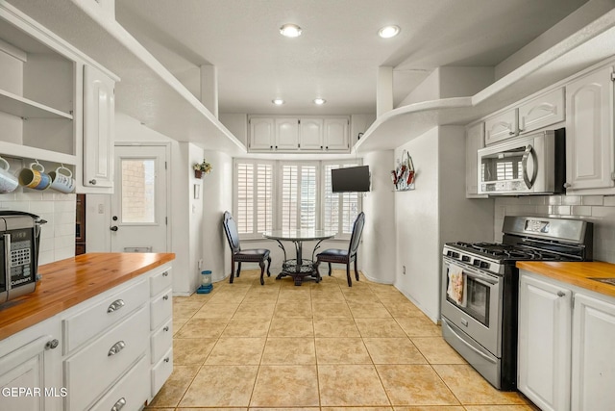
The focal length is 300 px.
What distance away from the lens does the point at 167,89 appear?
2.23 m

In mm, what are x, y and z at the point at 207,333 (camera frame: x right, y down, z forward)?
(-996, 1267, 2930)

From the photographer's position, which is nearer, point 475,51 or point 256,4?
point 256,4

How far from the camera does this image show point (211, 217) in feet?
15.3

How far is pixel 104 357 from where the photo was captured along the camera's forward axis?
1.41 m

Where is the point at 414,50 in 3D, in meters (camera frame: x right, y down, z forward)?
(0.99, -1.43, 2.73)

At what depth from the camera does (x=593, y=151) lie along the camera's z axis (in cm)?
178

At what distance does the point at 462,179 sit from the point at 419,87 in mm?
1257

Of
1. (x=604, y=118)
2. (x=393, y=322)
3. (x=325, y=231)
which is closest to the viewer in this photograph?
(x=604, y=118)

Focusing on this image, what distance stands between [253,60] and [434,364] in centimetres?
321

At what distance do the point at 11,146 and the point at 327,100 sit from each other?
3545 millimetres

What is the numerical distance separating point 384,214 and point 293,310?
2.09m

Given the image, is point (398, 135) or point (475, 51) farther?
point (398, 135)

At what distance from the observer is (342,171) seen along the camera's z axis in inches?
199

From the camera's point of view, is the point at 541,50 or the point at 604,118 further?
the point at 541,50

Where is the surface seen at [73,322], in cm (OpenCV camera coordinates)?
(-98, 49, 124)

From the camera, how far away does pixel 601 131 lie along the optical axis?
68.3 inches

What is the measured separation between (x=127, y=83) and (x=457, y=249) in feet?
9.52

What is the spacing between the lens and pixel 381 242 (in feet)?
15.3

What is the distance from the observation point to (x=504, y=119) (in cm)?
255

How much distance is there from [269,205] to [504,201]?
3803mm

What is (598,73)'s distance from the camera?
1743 millimetres

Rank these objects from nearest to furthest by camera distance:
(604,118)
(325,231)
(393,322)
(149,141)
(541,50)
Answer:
(604,118), (541,50), (393,322), (149,141), (325,231)
